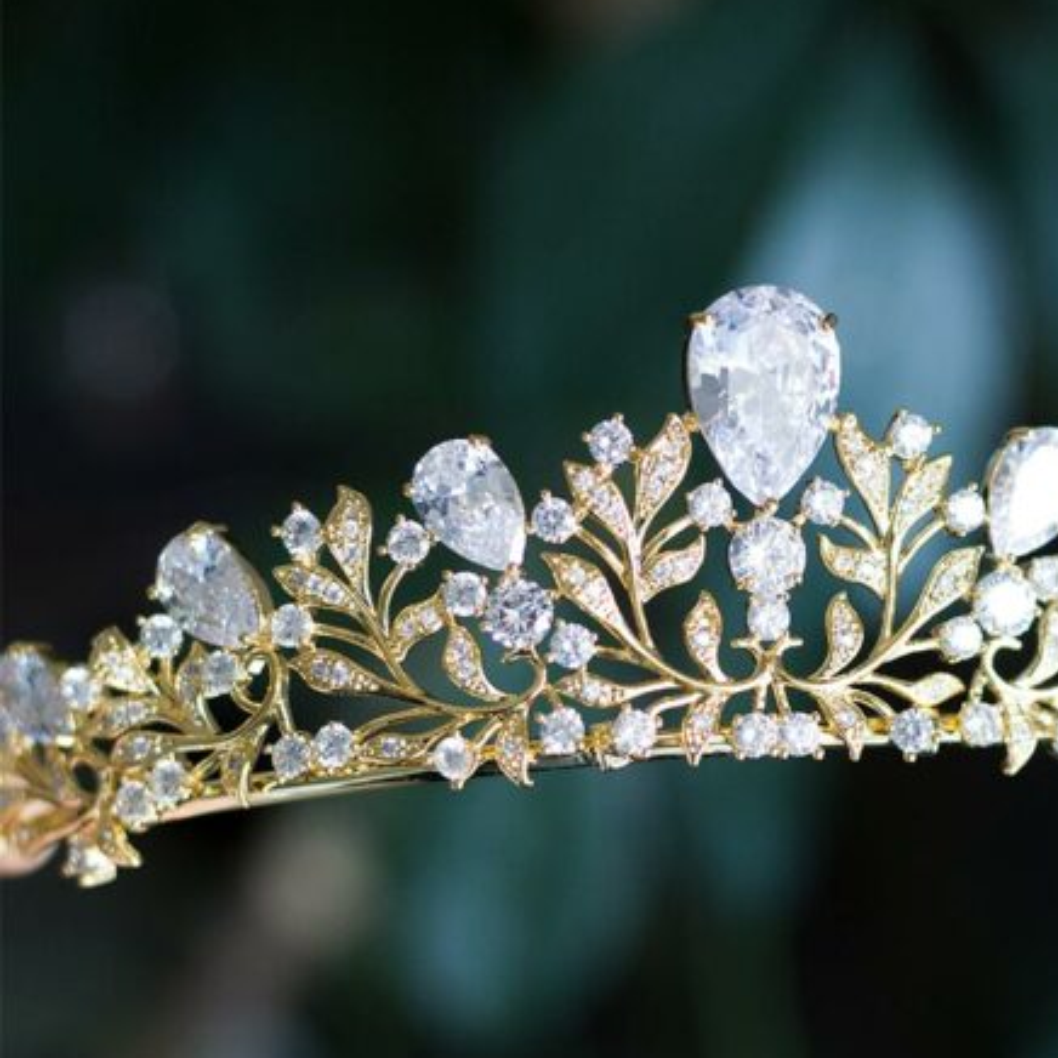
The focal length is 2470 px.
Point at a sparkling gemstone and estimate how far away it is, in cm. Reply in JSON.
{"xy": [763, 387], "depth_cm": 20.7}
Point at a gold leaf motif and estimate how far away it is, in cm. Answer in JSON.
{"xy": [867, 469], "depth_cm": 21.0}
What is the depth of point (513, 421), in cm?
26.4
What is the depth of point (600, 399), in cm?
26.8
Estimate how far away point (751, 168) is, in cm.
27.4
